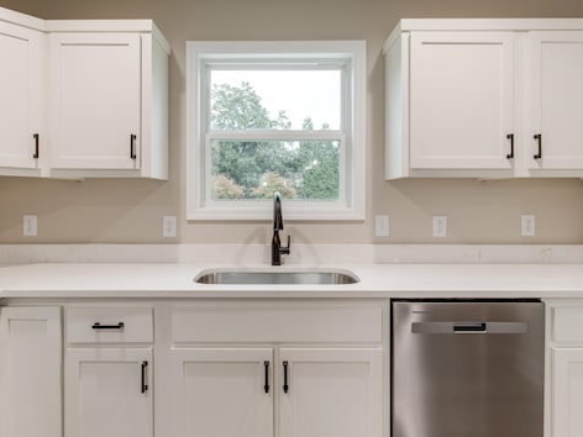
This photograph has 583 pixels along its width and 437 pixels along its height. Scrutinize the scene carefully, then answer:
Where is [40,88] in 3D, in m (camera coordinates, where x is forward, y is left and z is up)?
(2.12, 1.24, 0.64)

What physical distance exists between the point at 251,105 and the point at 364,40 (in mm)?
746

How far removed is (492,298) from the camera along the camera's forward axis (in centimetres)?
185

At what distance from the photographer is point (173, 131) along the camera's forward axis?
8.20ft

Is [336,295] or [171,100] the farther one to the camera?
[171,100]

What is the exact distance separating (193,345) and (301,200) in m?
1.11

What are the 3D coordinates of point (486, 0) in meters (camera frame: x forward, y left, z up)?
(2.53, -1.10, 1.24)

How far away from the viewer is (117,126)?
7.01 feet

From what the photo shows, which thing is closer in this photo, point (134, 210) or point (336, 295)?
point (336, 295)

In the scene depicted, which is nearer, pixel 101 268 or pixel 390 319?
pixel 390 319

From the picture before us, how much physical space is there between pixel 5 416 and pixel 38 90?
1473 mm

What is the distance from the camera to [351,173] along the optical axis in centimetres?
260

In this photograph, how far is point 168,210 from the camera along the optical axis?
2517mm

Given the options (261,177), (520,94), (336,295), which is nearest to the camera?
(336,295)

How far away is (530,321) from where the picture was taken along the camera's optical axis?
1853 millimetres

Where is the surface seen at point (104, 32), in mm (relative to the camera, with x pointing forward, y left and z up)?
(2105, 912, 904)

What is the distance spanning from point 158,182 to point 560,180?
227 cm

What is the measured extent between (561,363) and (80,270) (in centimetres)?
222

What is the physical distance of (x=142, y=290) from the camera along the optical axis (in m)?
1.80

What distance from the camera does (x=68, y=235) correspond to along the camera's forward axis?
8.17 ft

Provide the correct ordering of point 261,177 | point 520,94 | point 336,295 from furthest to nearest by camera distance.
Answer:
point 261,177, point 520,94, point 336,295

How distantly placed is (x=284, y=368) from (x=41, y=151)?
5.10 ft

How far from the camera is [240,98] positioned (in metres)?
2.62
